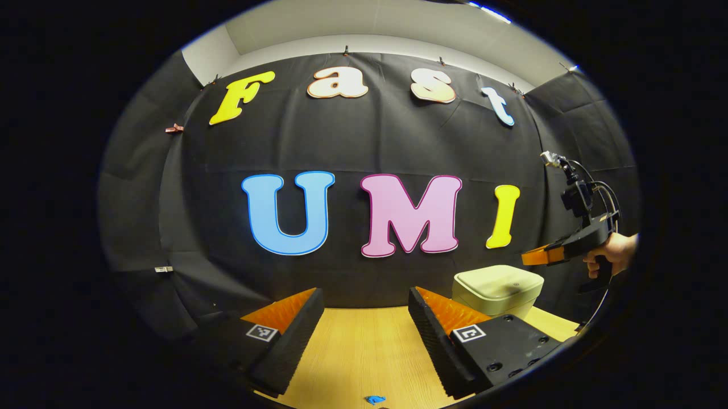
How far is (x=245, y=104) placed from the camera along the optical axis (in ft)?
1.765

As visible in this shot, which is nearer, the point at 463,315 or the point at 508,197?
the point at 463,315

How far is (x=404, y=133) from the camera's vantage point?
580 millimetres

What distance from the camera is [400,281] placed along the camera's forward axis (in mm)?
635

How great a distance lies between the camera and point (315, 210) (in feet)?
1.874

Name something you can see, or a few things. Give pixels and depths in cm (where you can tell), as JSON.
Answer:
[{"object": "pale desktop garbage bin", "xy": [498, 288], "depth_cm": 27.9}, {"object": "blue scrap", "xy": [374, 400]}]

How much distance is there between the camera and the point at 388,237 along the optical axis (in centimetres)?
60.3

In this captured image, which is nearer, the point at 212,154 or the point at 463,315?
the point at 463,315

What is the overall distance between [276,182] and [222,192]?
0.259 meters

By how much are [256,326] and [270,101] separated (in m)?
0.817

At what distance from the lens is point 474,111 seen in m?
0.573

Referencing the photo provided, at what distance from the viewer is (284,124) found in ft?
1.803

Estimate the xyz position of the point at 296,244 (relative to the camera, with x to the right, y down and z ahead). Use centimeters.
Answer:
(-22.8, 12.7, 57.9)

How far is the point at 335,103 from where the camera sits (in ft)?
1.852

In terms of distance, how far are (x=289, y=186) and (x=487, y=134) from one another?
82.0cm

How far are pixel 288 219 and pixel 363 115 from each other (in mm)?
491

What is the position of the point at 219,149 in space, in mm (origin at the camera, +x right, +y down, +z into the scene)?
(-600, -294, 546)

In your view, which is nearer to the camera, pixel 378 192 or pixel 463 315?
pixel 463 315
